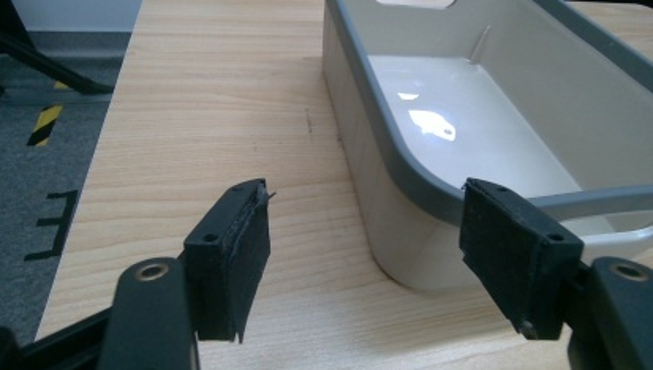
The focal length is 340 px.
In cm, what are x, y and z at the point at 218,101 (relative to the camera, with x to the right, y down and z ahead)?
(-8.7, -6.8, 28.0)

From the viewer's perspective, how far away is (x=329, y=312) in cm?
17.8

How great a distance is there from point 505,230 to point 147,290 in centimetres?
7.6

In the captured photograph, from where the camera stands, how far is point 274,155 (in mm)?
247

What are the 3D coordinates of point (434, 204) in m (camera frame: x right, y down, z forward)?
(0.039, 0.007, 0.125)

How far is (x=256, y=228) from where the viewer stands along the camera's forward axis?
87 mm

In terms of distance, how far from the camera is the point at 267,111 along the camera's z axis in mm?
279

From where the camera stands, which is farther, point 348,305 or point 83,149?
point 83,149

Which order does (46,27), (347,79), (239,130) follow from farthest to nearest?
1. (46,27)
2. (239,130)
3. (347,79)

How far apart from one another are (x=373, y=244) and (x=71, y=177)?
1032mm

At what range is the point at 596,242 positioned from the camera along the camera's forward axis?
174 mm

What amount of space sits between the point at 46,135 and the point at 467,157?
1.22m

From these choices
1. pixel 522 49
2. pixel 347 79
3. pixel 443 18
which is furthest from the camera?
pixel 443 18

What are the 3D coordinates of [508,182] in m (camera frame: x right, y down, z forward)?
(0.136, -0.002, 0.253)

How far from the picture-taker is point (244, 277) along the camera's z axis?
7.9 cm

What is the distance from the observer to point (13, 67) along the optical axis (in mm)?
1205

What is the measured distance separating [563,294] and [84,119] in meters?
1.31

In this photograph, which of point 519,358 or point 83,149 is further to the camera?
point 83,149

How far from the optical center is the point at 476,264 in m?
0.09

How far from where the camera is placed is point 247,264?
80 mm

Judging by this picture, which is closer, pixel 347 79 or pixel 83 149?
pixel 347 79

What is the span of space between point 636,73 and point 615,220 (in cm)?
9.7

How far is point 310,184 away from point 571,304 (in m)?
0.18
